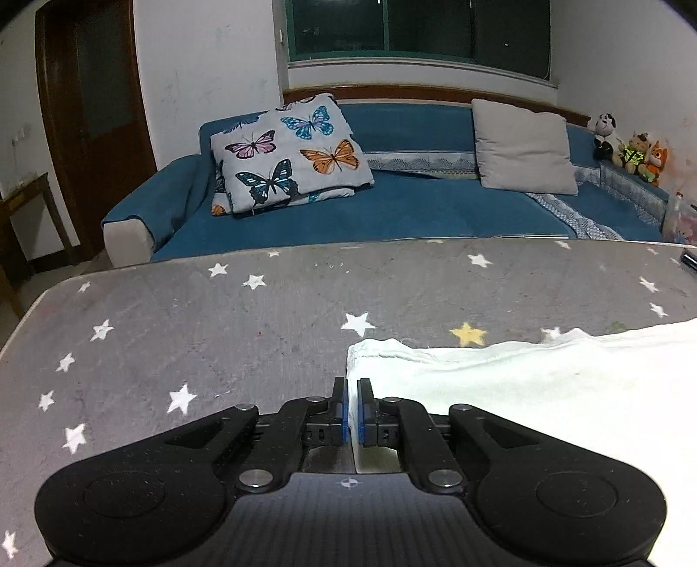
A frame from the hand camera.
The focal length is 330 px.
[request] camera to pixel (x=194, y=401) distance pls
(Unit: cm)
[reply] 19.4
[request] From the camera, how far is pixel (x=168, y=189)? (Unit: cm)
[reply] 109.7
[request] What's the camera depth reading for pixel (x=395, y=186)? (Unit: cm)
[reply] 134.9
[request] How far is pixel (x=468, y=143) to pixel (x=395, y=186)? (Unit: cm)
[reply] 52.1
